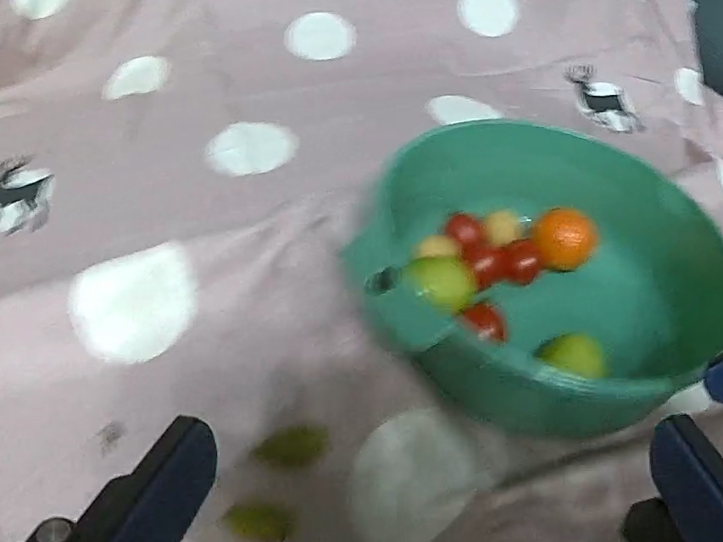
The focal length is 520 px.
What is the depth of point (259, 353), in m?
0.251
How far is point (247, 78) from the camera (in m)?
0.448
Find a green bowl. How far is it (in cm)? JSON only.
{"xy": [656, 295], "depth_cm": 32.4}
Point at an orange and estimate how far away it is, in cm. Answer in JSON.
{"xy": [566, 237], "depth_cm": 32.6}
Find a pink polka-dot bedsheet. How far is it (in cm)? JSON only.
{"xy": [86, 153], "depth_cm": 34.4}
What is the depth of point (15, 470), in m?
0.176
